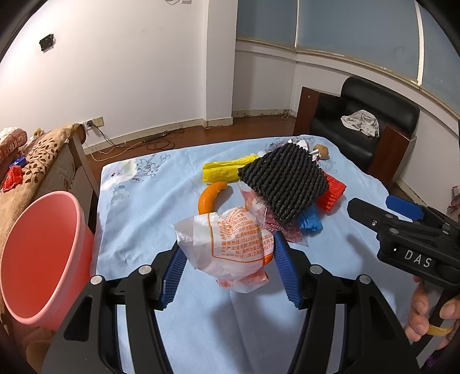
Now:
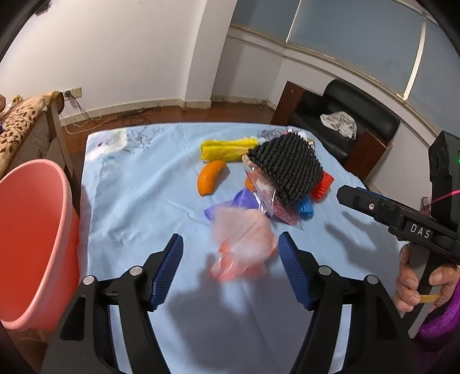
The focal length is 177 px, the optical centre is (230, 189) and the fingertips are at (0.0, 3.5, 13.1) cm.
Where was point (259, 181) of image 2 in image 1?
[255, 200]
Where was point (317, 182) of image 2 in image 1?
[319, 194]
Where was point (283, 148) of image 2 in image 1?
[276, 163]
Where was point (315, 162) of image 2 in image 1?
[317, 172]
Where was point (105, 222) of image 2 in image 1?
[113, 245]
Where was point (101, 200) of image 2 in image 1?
[111, 226]
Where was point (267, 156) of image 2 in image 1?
[256, 174]
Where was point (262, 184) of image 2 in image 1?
[256, 203]
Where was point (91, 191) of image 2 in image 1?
[103, 217]
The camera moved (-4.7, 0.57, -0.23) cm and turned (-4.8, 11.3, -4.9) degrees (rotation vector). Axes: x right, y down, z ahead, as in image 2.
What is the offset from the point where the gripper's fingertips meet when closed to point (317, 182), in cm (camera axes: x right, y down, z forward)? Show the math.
In image 1: (319, 194)
Lens distortion: small
Corrected for the turn = (319, 194) rotated by (4.8, -11.3, 4.9) degrees = (279, 185)
Parallax in x = 279 - 317 = -38 px
Pixels from centre = 279 - 230 = 49 px
Depth = (focal length * move right - pixels from centre * move ahead) / parallax = (177 * (-4.7) - 49 * (-0.23)) / (-38) = (-831.9 - (-11.27)) / (-38) = -820.63 / (-38) = 21.6 cm
Right of the camera: about 11.5 cm
Down from the camera: about -0.9 cm
From the fingertips = (right, down, depth) - fingertips = (11.5, -0.9, 21.6) - (0.0, 3.5, 13.1) = (11.5, -4.4, 8.5) cm
Would closing now pinch that exact spot? no
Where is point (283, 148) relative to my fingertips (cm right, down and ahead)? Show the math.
In image 1: (276, 163)
Lens distortion: small
Corrected for the turn = (276, 163) rotated by (4.8, -11.3, 4.9) degrees = (243, 151)
Parallax in x = 243 - 283 = -40 px
Pixels from centre = 243 - 230 = 13 px
Depth = (focal length * move right - pixels from centre * move ahead) / parallax = (177 * (-4.7) - 13 * (-0.23)) / (-40) = (-831.9 - (-2.99)) / (-40) = -828.91 / (-40) = 20.7 cm
Right of the camera: about 6.4 cm
Down from the camera: about -5.0 cm
From the fingertips = (right, down, depth) - fingertips = (6.4, -5.0, 20.7) - (0.0, 3.5, 13.1) = (6.4, -8.5, 7.6) cm
Would closing now pinch that exact spot? no
